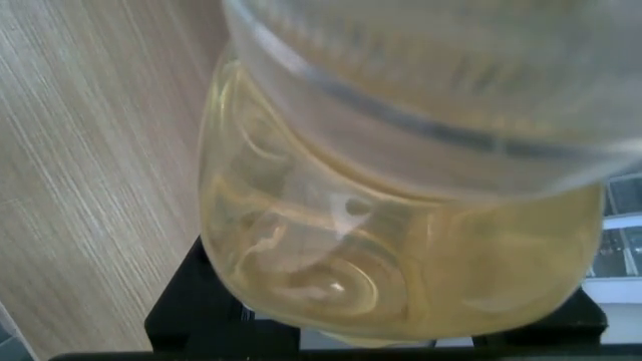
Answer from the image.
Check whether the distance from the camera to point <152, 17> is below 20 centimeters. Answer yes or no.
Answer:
No
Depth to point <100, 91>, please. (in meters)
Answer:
0.320 meters
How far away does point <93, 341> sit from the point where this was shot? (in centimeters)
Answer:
27.9 centimeters
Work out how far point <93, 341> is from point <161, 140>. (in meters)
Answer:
0.197 meters
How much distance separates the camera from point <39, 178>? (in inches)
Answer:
10.7 inches
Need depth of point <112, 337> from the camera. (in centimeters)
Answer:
29.0 centimeters
